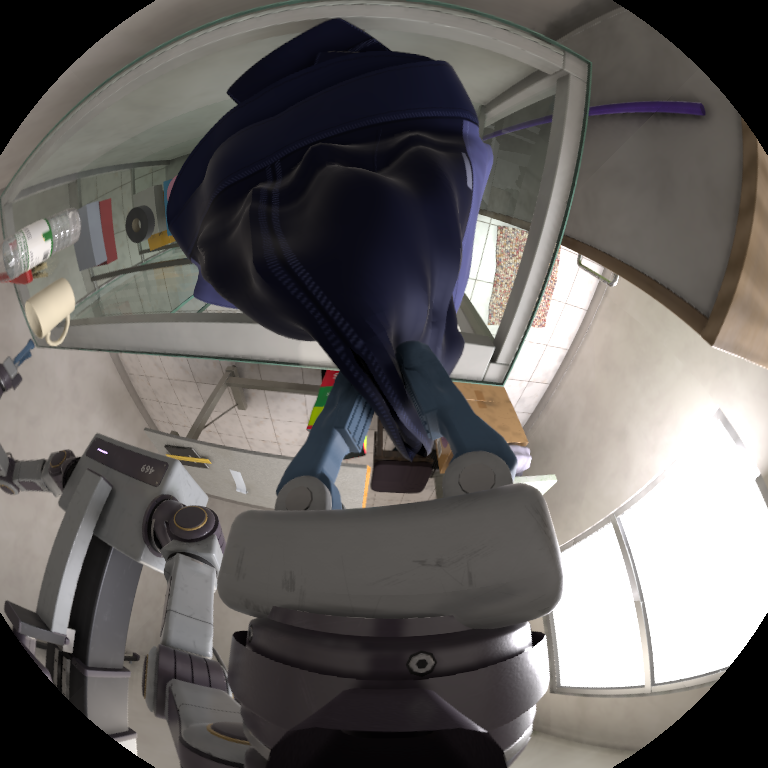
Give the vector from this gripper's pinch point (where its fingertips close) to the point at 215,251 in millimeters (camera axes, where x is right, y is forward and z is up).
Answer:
(-111, 12, 77)

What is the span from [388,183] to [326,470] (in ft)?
0.377

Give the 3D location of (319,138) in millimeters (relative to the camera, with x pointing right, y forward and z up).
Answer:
(-45, 128, 171)

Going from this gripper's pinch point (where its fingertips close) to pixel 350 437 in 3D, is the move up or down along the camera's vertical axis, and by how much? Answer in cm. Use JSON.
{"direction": "down", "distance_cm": 2.7}

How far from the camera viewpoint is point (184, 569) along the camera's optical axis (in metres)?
0.215

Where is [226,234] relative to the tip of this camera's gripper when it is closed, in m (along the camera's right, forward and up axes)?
(-0.109, 0.018, 0.093)

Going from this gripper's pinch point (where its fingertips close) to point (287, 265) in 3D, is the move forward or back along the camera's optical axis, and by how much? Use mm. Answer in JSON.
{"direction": "back", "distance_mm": 37}

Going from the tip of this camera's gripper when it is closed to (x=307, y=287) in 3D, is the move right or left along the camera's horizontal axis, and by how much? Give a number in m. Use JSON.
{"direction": "left", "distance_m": 0.028}

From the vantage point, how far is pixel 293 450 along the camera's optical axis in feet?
7.175

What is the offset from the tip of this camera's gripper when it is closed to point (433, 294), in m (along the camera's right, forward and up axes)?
(0.022, 0.002, 0.036)

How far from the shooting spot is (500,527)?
1.50 inches

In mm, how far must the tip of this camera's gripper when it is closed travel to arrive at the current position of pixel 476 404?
1332

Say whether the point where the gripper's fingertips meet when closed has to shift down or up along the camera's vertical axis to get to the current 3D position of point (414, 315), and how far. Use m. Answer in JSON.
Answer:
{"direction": "up", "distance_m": 0.021}

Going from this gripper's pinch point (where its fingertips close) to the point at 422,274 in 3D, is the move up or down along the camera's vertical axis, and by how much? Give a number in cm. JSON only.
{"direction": "up", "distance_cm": 3.7}

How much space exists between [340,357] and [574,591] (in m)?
1.997

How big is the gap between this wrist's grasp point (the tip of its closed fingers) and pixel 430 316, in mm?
35

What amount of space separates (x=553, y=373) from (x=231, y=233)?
195.1cm

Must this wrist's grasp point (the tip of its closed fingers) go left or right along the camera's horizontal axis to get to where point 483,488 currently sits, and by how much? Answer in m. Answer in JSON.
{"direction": "right", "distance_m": 0.021}

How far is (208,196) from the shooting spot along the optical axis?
0.157m

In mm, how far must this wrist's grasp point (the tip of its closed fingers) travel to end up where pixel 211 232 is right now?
167
